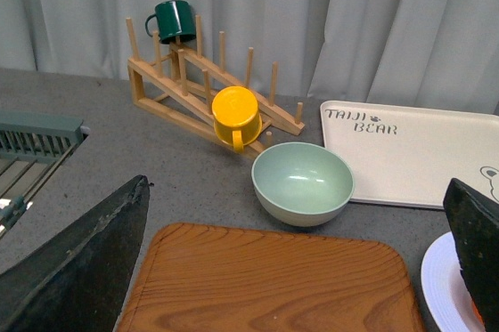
Operator: sideways + vertical offset from gripper axis to the wooden board located at (208,278)
Give it in centimetres. No need to be exact.
Robot: 7 centimetres to the left, 27 centimetres down
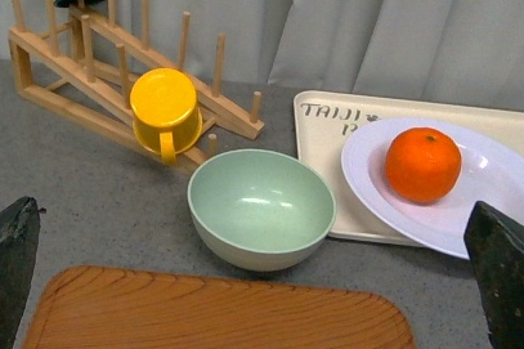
Operator: sideways + vertical offset from gripper axis to the wooden board located at (128,347)
Give it in centimetres. No need to be exact.
Robot: 6 centimetres to the left, 28 centimetres down
